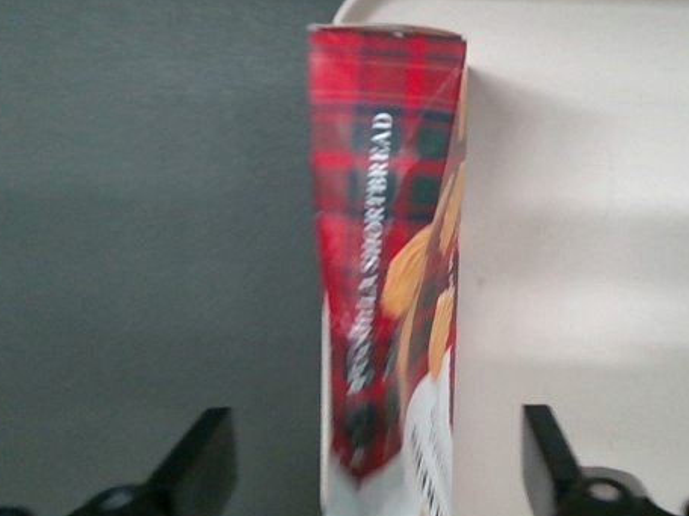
Q1. Distance between end-effector fingertips and the box located at column 390, row 301 (centimetres)? Answer in a sentence.
A1. The gap is 3.6 centimeters.

